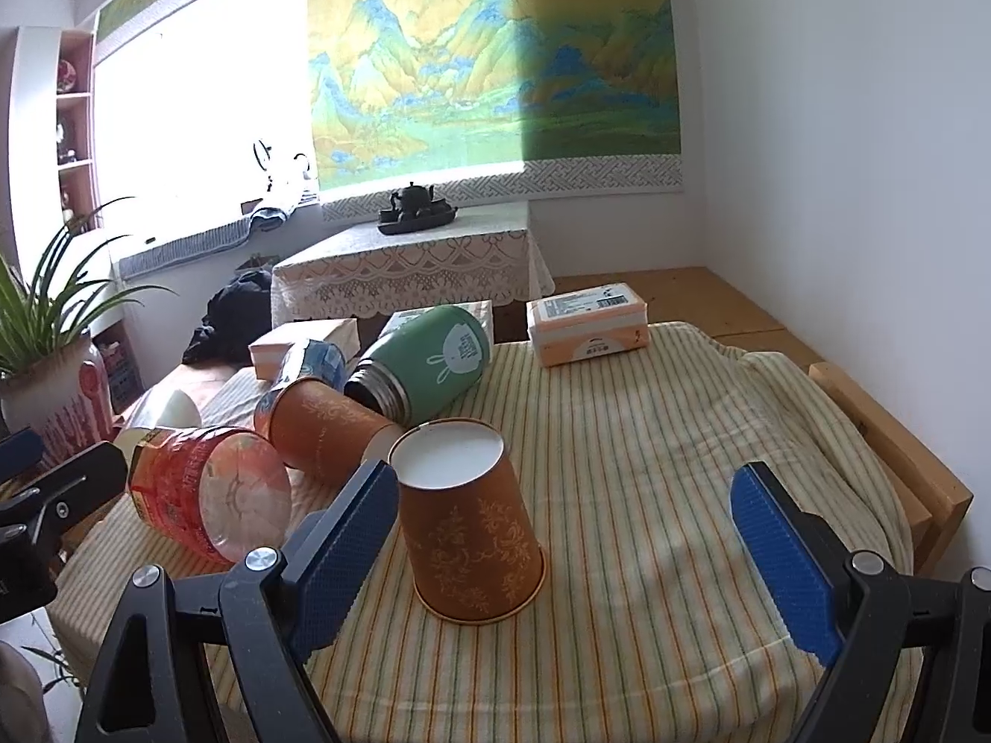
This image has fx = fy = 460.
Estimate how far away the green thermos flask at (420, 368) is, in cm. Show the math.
Physical span: about 7.4 cm
Edges: (390, 331), (449, 403)
Span in the image = sqrt((449 - 390)^2 + (403 - 331)^2) = 93 px
Distance = focal length * physical span / span in the image = 460 * 7.4 / 93 = 36.6 cm
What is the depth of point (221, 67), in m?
1.53
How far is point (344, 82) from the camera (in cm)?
147.6
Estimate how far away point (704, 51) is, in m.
1.47
